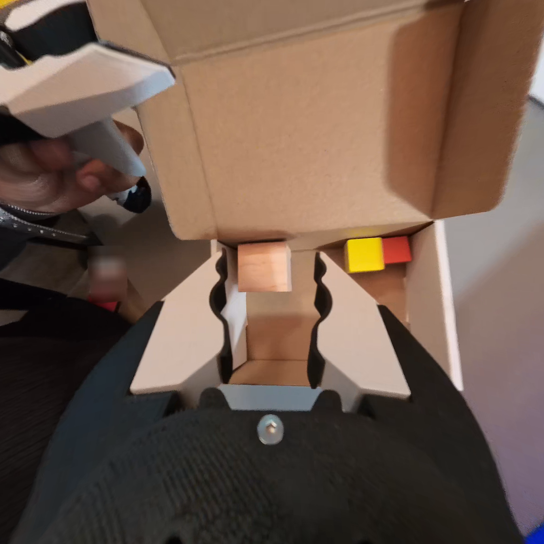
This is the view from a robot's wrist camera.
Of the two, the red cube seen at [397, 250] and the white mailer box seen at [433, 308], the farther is the red cube.
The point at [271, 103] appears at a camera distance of 13 cm.
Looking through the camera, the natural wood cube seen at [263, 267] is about 16 cm away.
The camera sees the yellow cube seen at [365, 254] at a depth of 18 cm.
